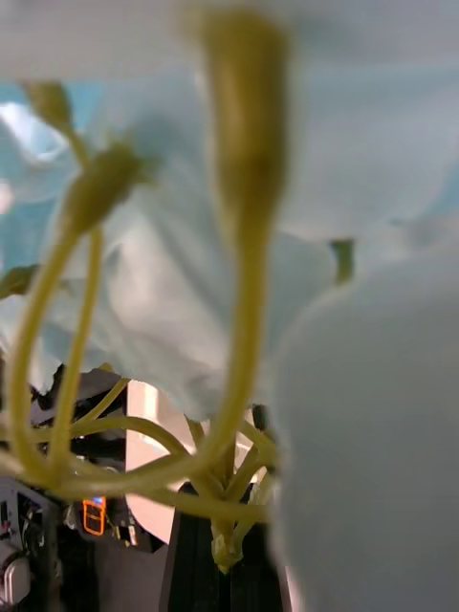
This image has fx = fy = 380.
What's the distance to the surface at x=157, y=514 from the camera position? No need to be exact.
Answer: 51 cm
